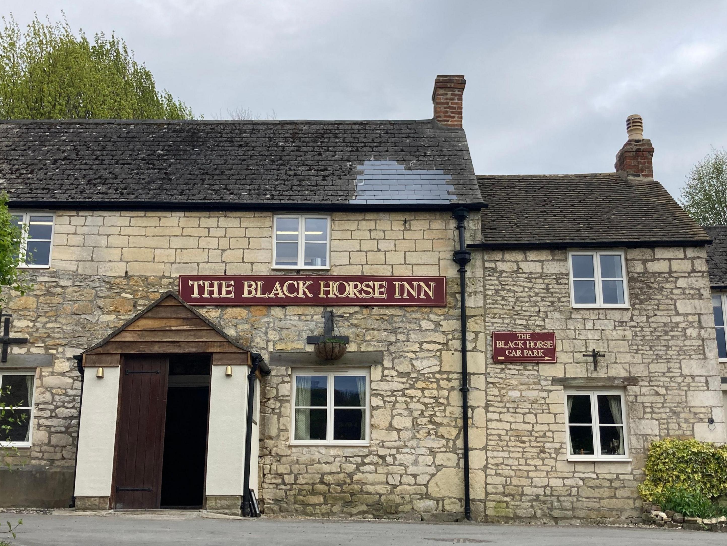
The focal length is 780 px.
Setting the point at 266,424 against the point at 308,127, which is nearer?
the point at 266,424

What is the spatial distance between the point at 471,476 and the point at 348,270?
14.1 feet

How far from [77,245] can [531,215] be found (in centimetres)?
897

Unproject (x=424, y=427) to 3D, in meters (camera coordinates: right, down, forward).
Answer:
(1.07, 2.74, 13.78)

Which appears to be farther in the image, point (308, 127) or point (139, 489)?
point (308, 127)

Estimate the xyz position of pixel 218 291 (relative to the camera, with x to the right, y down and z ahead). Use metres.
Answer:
(-2.68, 0.34, 14.30)

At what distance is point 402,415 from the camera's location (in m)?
13.8

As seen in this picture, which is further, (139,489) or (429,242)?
(429,242)

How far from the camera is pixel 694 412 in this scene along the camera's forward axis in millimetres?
14071

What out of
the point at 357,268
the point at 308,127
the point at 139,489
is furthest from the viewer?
the point at 308,127

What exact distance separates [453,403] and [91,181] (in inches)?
324

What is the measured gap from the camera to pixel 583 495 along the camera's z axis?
13726mm

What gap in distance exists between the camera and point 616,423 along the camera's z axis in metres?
14.2

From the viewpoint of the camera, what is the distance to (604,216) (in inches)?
621

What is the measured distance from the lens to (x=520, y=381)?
14.1 metres

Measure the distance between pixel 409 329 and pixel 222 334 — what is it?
11.5ft

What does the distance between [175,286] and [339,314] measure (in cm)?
310

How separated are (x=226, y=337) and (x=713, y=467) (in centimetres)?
867

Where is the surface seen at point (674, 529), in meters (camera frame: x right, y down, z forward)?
(5.05, 4.17, 12.77)

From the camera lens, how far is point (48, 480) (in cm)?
1333

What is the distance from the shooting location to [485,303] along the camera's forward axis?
14441mm

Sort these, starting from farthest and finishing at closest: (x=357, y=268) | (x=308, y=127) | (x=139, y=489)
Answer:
(x=308, y=127) → (x=357, y=268) → (x=139, y=489)

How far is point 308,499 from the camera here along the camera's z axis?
13456mm
